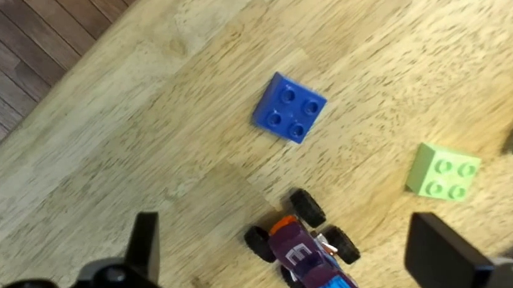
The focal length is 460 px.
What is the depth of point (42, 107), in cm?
29.9
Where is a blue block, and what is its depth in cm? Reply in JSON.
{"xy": [289, 108], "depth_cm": 28.0}
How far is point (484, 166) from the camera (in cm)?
31.7
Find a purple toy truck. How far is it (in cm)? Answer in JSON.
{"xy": [312, 264], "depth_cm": 29.5}
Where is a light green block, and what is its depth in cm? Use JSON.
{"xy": [447, 173], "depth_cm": 29.5}
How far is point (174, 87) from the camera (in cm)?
29.3
